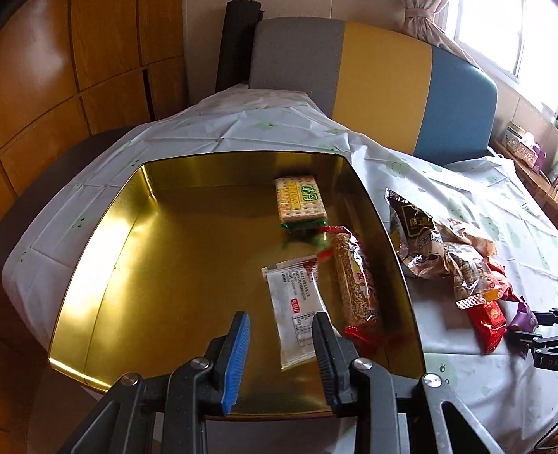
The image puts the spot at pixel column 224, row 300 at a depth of 0.20 m.
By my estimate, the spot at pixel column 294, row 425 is 0.13 m from the camera.
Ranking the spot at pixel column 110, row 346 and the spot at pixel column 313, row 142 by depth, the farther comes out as the spot at pixel column 313, row 142.
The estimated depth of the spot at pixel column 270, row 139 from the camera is 0.43 m.
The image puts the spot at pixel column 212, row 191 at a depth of 0.31 m.
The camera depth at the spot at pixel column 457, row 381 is 0.14 m.
